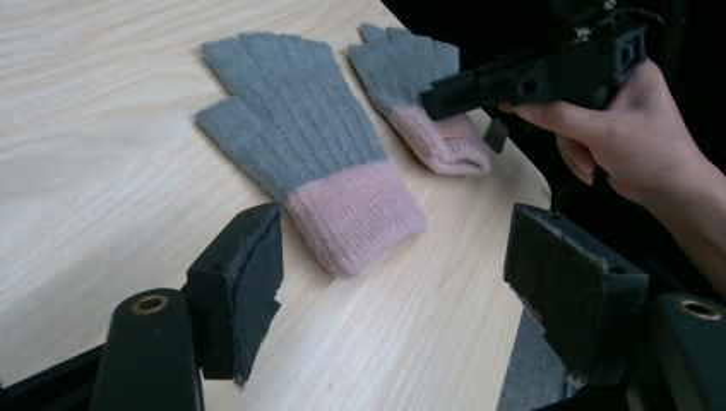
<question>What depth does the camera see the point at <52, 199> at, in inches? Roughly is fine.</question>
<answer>Approximately 6 inches.</answer>
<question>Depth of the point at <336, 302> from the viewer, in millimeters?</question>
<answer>About 191 millimeters from the camera.</answer>
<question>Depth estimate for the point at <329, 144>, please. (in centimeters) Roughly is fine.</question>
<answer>It's 22 centimeters away.</answer>
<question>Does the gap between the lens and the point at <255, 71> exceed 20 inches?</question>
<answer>No</answer>
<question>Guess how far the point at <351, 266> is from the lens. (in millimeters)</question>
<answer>It's roughly 181 millimeters from the lens.</answer>
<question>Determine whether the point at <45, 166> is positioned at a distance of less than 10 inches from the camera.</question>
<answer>Yes</answer>
